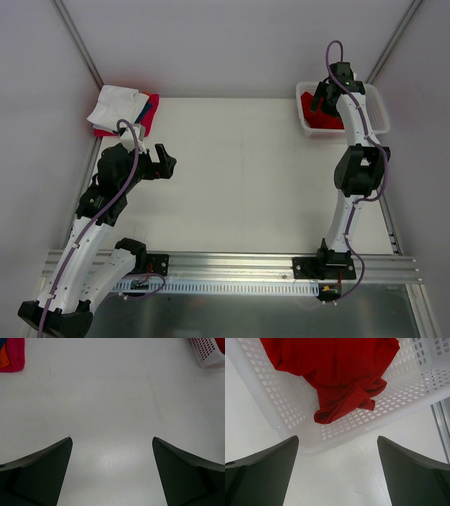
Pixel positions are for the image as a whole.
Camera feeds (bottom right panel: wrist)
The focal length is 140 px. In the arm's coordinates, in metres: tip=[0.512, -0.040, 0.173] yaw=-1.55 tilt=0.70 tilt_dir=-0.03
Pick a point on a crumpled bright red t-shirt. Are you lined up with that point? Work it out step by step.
Crumpled bright red t-shirt: at (330, 369)
Spot straight below the gripper: (335, 422)
Error right in the image ≈ -0.007 m
Error up in the image ≈ 0.092 m
Image right, in the arm's axes = (cos(yaw), sin(yaw)) = (cos(-1.55), sin(-1.55)) = (0.021, -1.000)
Image up, in the arm's axes = (-sin(yaw), cos(yaw)) = (1.000, 0.021)
Move = error right · image right + error up · image up = -0.007 · (0.021, -1.000) + 0.092 · (1.000, 0.021) = (0.092, 0.009) m
New position = tip + move = (0.512, -0.040) + (0.092, 0.009) = (0.604, -0.031) m
Distance to move = √(0.092² + 0.009²) = 0.092 m
Lined up (within 0.02 m)? 0.092 ≥ 0.02, so no
